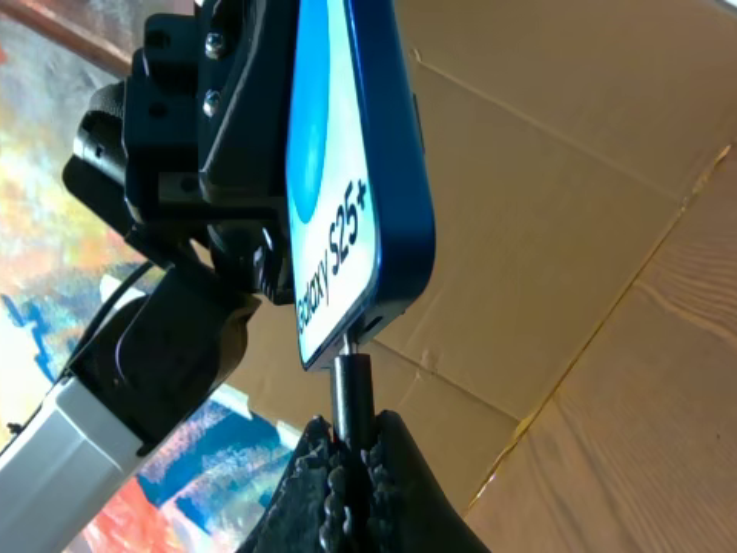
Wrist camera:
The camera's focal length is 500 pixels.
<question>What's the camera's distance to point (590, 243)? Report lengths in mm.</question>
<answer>That's 716 mm.</answer>
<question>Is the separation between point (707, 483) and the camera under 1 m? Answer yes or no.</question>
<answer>Yes</answer>
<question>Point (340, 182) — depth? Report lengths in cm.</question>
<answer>7.4 cm, roughly.</answer>
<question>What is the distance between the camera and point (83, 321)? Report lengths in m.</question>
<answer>I'd say 0.849 m.</answer>
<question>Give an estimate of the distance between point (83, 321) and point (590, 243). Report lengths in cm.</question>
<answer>Best guess: 83.5 cm.</answer>
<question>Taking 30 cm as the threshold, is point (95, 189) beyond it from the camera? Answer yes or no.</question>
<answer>No</answer>
